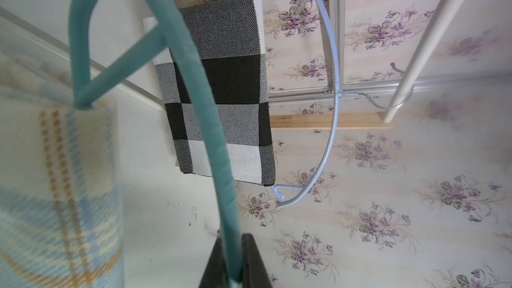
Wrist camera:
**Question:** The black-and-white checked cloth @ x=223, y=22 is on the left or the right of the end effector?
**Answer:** Left

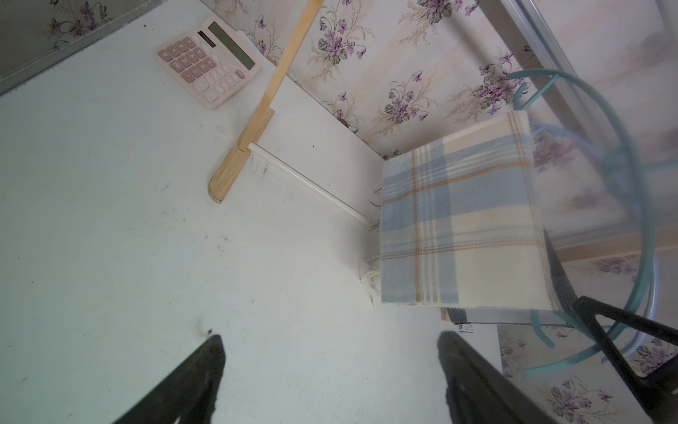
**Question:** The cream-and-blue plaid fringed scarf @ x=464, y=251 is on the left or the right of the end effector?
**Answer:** Right

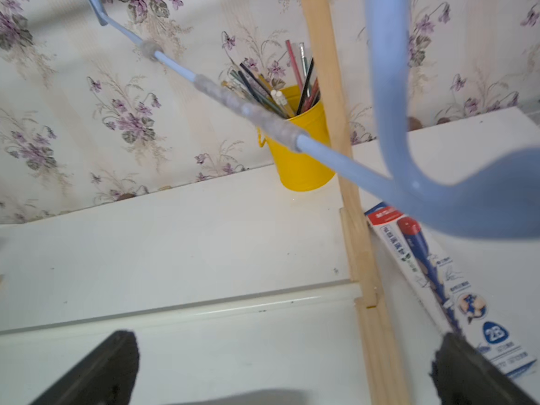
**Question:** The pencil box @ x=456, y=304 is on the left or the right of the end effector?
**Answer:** Right

